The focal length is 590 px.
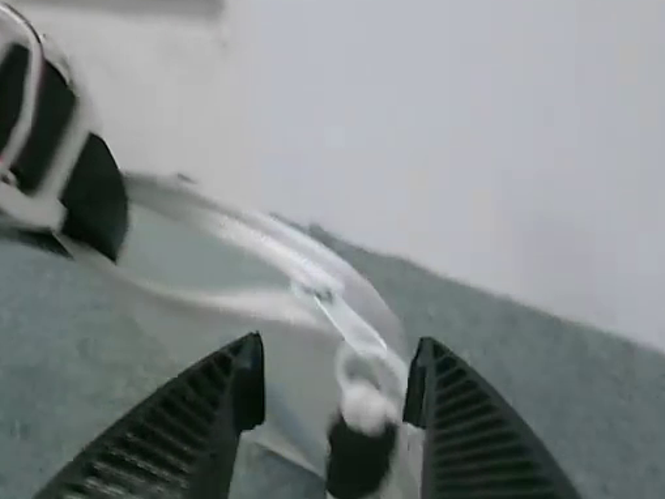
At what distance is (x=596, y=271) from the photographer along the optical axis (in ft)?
1.446

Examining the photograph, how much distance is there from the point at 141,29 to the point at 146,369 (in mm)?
439

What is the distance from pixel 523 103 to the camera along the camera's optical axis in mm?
438

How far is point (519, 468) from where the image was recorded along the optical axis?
88 mm

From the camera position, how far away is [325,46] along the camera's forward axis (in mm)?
528

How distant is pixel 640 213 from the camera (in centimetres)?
41.1

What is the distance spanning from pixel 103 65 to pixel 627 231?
63.4 centimetres

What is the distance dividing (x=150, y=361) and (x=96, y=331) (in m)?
0.062

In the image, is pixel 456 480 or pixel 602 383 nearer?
pixel 456 480

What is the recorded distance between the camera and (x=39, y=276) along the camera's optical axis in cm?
52.3

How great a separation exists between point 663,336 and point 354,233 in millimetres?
268

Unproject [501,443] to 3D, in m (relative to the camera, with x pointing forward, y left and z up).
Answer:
(0.093, -0.026, -0.030)

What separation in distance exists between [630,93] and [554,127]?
0.053 m

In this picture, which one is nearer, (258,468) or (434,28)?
(258,468)

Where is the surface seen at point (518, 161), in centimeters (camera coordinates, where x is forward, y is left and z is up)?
(45.3, -14.2, 6.7)

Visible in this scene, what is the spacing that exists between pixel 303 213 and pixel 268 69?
0.485 feet

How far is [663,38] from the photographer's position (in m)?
0.373

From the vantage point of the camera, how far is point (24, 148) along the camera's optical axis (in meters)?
0.145

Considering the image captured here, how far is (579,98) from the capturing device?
1.354 feet

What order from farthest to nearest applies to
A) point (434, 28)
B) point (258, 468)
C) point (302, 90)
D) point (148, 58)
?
point (148, 58) → point (302, 90) → point (434, 28) → point (258, 468)

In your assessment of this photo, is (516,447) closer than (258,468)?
Yes

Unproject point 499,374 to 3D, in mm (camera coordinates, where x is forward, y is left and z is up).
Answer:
(406, -113, -84)

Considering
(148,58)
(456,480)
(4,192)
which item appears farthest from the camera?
(148,58)
